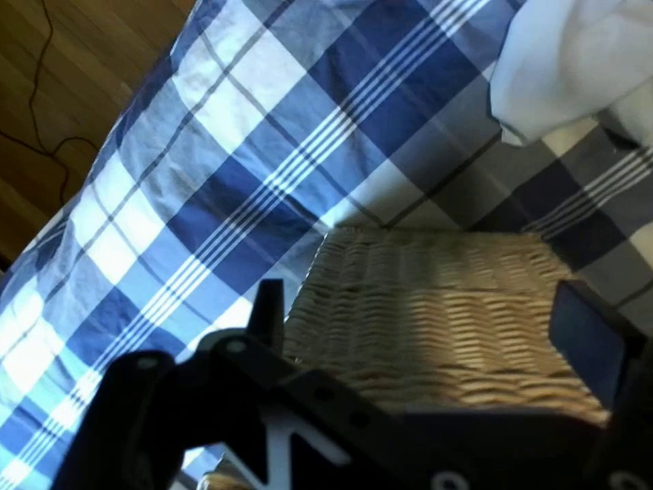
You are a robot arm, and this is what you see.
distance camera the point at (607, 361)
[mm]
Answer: 130 mm
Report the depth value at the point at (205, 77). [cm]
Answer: 68.6 cm
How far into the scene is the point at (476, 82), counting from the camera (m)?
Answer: 0.635 m
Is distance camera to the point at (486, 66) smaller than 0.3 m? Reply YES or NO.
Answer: NO
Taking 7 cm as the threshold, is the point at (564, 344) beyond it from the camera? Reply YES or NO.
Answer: YES
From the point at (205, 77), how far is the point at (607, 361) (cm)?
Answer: 65.9 cm
